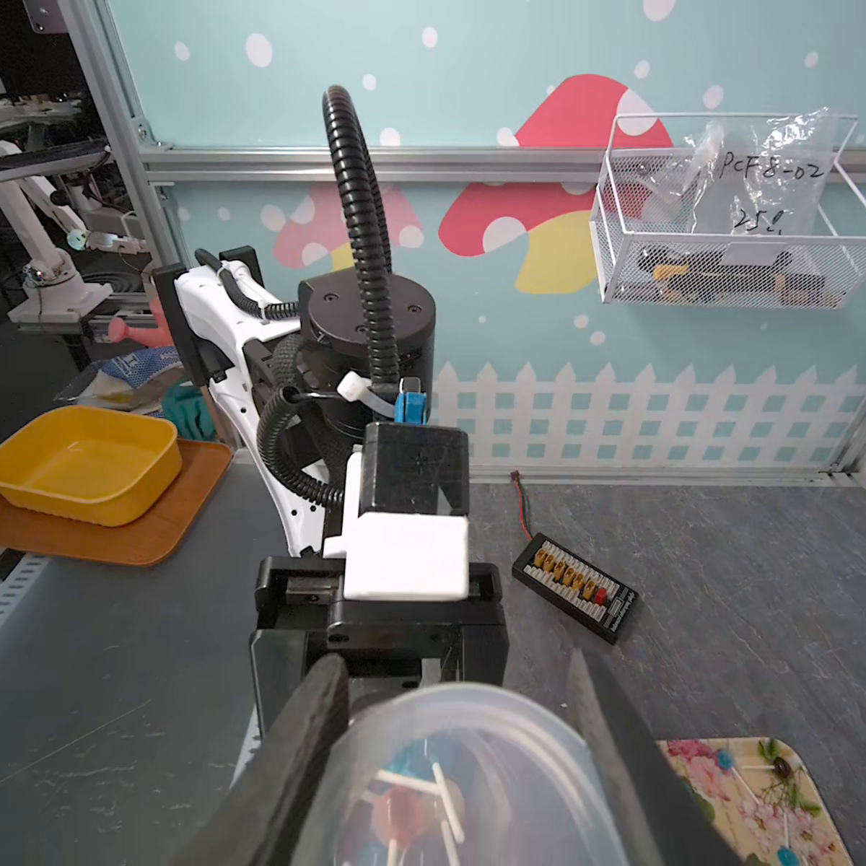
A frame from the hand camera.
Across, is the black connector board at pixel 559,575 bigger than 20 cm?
nope

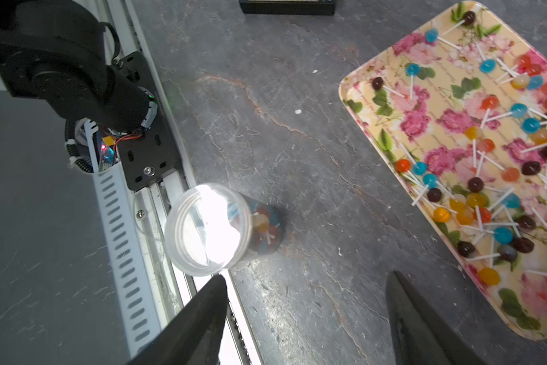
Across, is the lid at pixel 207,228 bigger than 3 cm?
yep

